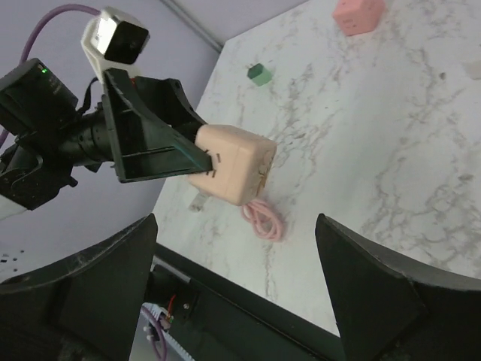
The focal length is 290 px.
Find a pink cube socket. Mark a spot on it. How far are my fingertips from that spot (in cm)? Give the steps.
Where the fingertips would meet: at (235, 222), depth: about 14.9 cm
Pink cube socket: at (356, 16), depth: about 52.8 cm
Ahead = object depth - fingertip depth = 52.8 - 14.9 = 37.9 cm
Right of the fingertips: about 21.5 cm
Down from the fingertips: about -31.8 cm
Total distance = sqrt(ahead^2 + right^2 + down^2) = sqrt(37.9^2 + 21.5^2 + (-31.8)^2) = 53.9 cm
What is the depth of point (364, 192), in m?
0.427
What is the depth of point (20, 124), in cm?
29.4
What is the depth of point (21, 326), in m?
0.057
